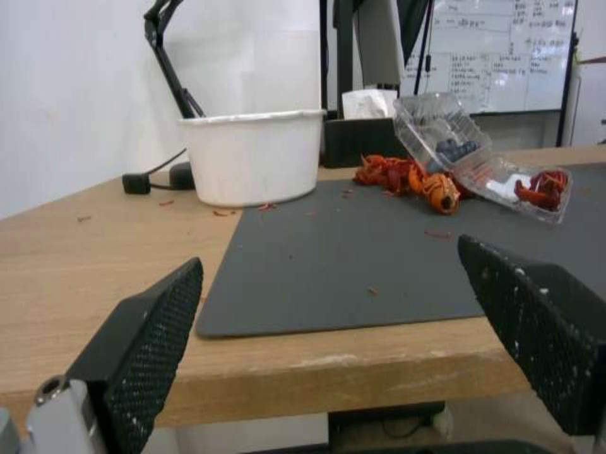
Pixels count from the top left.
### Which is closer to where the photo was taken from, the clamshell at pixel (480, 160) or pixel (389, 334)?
Pixel (389, 334) is nearer the lens.

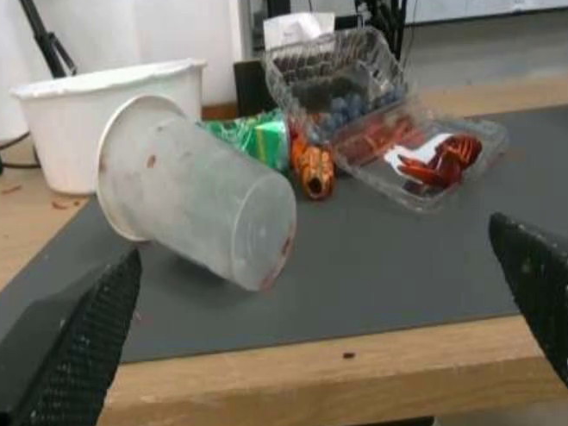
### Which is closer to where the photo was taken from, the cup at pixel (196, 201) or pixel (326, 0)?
The cup at pixel (196, 201) is nearer the lens.

